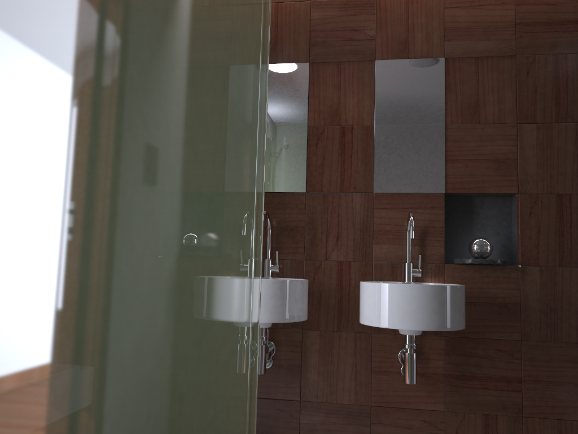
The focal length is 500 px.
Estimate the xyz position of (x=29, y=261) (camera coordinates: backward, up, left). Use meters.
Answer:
(-0.27, -0.02, 0.14)

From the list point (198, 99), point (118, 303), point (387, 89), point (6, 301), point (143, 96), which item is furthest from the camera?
point (387, 89)

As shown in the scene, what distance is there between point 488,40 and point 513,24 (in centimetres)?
13

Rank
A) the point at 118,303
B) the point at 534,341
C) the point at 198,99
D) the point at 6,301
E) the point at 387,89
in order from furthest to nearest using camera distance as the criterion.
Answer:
the point at 387,89
the point at 534,341
the point at 198,99
the point at 118,303
the point at 6,301

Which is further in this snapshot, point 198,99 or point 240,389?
point 240,389

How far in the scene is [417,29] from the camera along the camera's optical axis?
2.36m

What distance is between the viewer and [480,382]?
2156 mm

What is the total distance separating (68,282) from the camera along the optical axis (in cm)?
30

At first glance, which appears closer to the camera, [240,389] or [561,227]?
[240,389]

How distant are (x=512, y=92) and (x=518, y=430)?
58.0 inches

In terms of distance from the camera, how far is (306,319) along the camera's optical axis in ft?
6.85

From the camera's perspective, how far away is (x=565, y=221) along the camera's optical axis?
2171 millimetres

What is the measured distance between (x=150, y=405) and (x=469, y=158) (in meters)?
2.11

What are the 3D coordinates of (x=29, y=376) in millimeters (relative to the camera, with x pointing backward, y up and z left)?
(-271, -86, 140)

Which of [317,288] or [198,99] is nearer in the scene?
[198,99]

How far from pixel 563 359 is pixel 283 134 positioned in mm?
1575

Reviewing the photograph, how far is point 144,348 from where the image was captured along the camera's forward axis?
0.41 meters

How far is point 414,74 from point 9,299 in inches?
91.3

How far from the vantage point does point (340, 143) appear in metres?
2.36

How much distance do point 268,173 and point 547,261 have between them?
1.30 m

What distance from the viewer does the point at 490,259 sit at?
210cm

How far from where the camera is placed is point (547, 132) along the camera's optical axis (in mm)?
2222

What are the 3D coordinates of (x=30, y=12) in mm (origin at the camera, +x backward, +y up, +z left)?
(-267, 109, 138)
